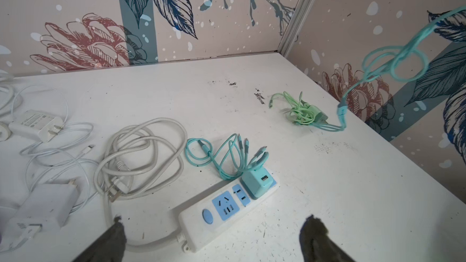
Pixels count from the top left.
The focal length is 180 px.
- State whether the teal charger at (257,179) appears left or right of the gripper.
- right
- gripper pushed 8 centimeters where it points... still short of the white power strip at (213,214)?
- yes
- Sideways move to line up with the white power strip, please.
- 0.5 centimeters to the right
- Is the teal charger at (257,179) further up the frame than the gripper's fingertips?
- yes
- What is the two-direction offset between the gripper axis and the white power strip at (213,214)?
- 0.5 centimeters to the right, then 14.2 centimeters down
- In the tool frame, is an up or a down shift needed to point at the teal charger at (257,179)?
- down
